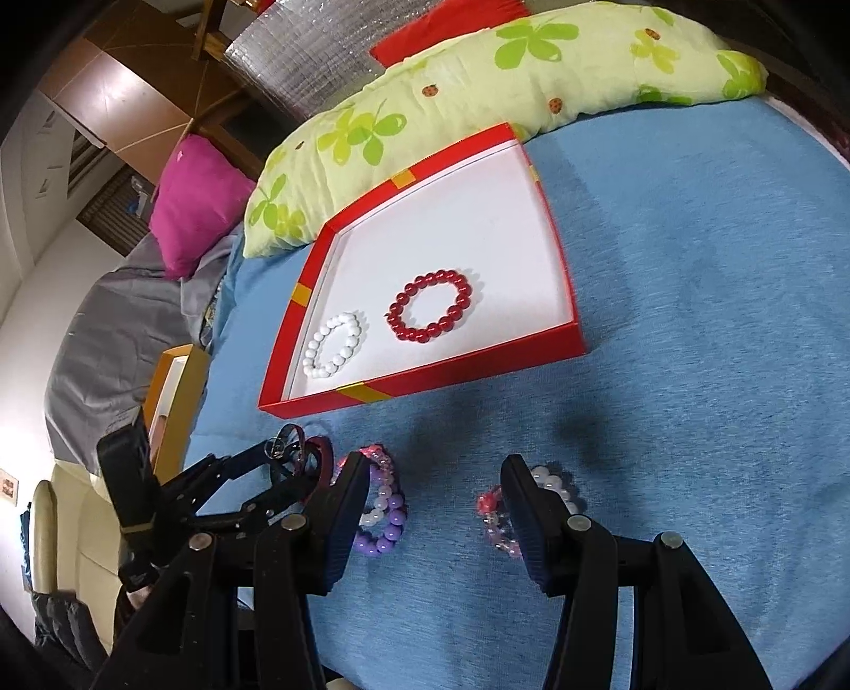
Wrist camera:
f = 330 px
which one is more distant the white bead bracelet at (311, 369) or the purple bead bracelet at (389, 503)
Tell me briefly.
Farther: the white bead bracelet
